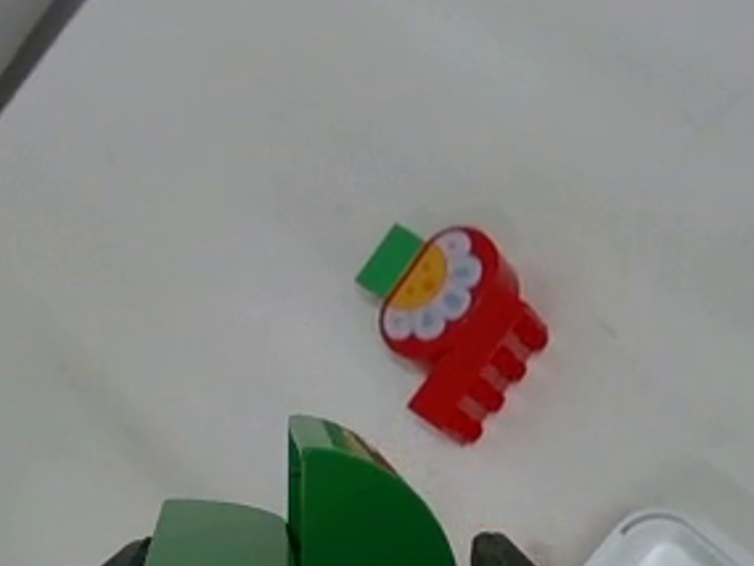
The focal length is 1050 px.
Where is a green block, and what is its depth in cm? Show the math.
Location: (392, 257)
Edges: (368, 292), (409, 233)
Size in the image = √((409 - 368)² + (292 - 233)²) = 72 px
True size ≈ 3.1 cm
Depth = focal length × true size / size in the image = 1050 × 3.1 / 72 = 45.2 cm
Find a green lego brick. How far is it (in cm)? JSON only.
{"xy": [374, 562], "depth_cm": 12.4}
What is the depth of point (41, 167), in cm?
61.1
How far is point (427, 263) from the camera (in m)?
0.448
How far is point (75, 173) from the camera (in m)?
0.598
